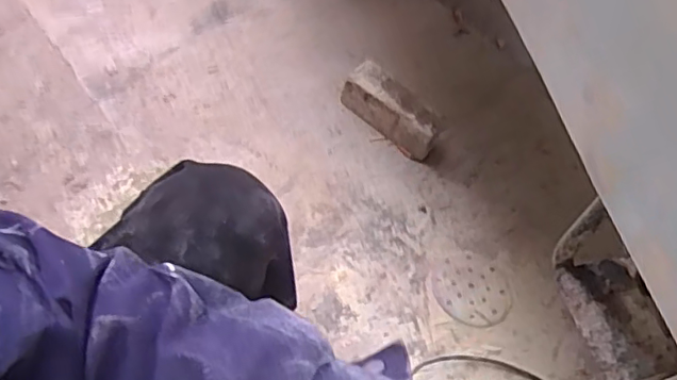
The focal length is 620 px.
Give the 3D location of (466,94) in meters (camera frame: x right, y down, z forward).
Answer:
(0.285, -0.213, 1.380)

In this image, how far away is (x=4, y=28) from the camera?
128.5 cm

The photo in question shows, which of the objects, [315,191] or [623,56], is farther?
[315,191]

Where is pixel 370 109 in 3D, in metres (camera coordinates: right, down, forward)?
(0.065, -0.163, 1.247)

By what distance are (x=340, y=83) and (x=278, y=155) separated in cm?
24.9

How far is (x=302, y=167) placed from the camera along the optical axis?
48.17 inches

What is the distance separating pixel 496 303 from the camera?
1119mm

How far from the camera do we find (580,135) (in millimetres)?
546

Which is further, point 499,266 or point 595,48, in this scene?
point 499,266

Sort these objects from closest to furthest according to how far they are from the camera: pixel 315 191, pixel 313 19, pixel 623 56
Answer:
pixel 623 56 < pixel 315 191 < pixel 313 19

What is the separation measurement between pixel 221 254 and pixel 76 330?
15.2 cm

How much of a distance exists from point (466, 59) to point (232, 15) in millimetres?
554

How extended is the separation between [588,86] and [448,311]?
63.9 centimetres

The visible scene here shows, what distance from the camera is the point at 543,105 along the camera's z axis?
1.362 m

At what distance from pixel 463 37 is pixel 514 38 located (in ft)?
0.403

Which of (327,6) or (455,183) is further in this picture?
(327,6)

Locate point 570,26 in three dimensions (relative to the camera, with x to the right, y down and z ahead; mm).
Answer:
(199, -141, 536)

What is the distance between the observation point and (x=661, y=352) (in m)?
0.644

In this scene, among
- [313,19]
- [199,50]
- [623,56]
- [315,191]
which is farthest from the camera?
[313,19]

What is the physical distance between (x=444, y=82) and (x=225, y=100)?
49.1 cm

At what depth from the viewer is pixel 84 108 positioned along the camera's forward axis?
118.2 centimetres

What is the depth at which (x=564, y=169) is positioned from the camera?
1282 millimetres

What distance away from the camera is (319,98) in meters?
1.364
